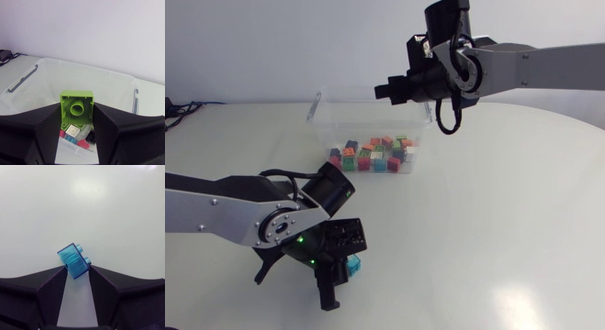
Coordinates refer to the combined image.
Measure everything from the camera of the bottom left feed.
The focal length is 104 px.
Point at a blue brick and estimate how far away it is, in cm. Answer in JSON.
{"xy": [72, 260], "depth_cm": 10.4}
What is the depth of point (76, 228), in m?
0.135
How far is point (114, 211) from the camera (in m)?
0.133
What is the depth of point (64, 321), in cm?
11.8
